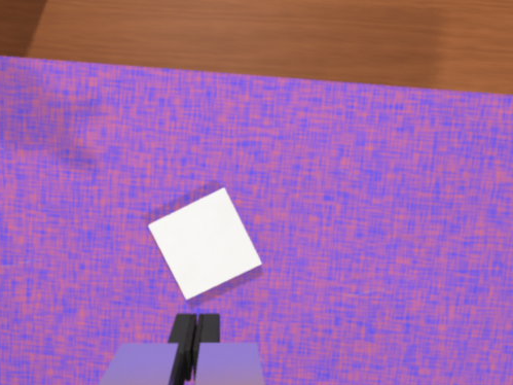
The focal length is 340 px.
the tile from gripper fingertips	4 in
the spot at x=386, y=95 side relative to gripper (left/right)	right
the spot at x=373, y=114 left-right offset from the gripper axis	4 in right
